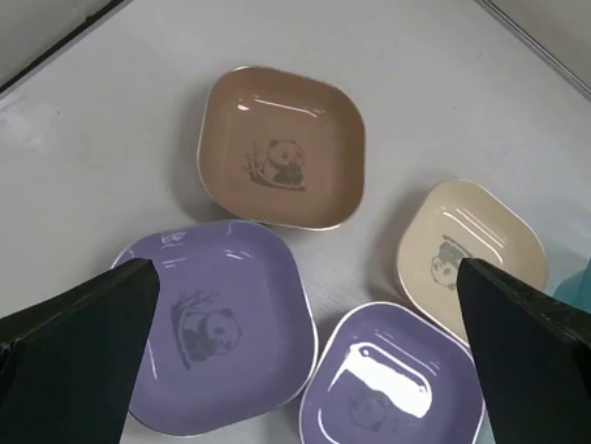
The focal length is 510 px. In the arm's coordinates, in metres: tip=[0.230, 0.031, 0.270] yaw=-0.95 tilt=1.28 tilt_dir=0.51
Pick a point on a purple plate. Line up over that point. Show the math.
Purple plate: at (233, 343)
Where the gripper would land: (201, 355)
Gap right in the image ≈ 0.024 m
Gap up in the image ≈ 0.010 m
Image right, in the arm's axes = (cos(yaw), sin(yaw)) = (cos(-0.95), sin(-0.95)) = (0.582, -0.813)
Image up, in the arm's axes = (-sin(yaw), cos(yaw)) = (0.813, 0.582)
Move = gap right · image right + gap up · image up = 0.024 · (0.582, -0.813) + 0.010 · (0.813, 0.582) = (0.022, -0.014) m
Target = tip + move = (0.230, 0.031) + (0.022, -0.014) = (0.252, 0.017) m
Length of the move = √(0.022² + (-0.014)²) = 0.026 m
Lined up before moving (within 0.02 m)? 0.026 ≥ 0.02, so no
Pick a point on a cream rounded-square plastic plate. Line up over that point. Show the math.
Cream rounded-square plastic plate: at (461, 220)
Where the gripper would land: (201, 355)
Gap right in the image ≈ 0.244 m
Gap up in the image ≈ 0.137 m
Image right, in the arm's axes = (cos(yaw), sin(yaw)) = (cos(-0.95), sin(-0.95)) = (0.582, -0.813)
Image up, in the arm's axes = (-sin(yaw), cos(yaw)) = (0.813, 0.582)
Move = gap right · image right + gap up · image up = 0.244 · (0.582, -0.813) + 0.137 · (0.813, 0.582) = (0.253, -0.119) m
Target = tip + move = (0.230, 0.031) + (0.253, -0.119) = (0.483, -0.088) m
Length of the move = √(0.253² + (-0.119)²) = 0.280 m
Lined up before moving (within 0.02 m)? 0.280 ≥ 0.02, so no
